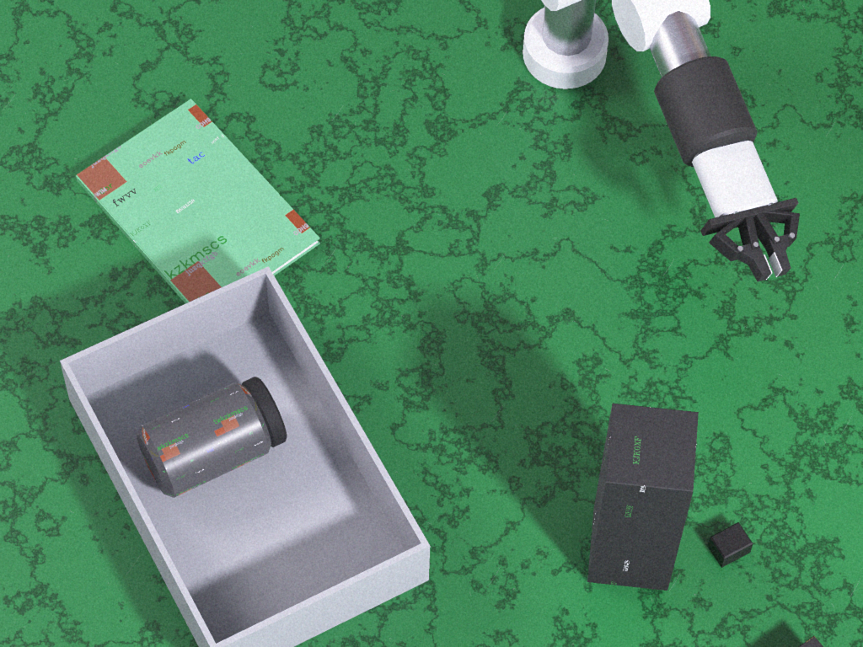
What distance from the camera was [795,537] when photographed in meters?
2.234

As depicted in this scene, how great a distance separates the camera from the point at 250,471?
2252 mm

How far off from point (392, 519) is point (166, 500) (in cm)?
19.8

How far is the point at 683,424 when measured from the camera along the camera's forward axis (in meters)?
2.052

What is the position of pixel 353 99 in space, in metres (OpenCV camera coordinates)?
(-0.074, -0.211, 2.436)

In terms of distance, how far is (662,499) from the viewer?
204.5 cm

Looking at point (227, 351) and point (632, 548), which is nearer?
point (632, 548)

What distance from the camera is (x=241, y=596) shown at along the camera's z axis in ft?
7.208

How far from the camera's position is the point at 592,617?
2.196 m

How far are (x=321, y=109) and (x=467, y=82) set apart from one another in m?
0.141

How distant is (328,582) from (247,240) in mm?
341

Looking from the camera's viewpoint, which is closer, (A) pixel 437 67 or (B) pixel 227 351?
(B) pixel 227 351

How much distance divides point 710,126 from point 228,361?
47.5 cm

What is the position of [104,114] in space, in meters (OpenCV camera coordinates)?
(-0.307, -0.196, 2.424)

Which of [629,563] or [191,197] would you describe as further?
[191,197]

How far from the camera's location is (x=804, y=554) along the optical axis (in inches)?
87.65

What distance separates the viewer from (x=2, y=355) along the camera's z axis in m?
2.304
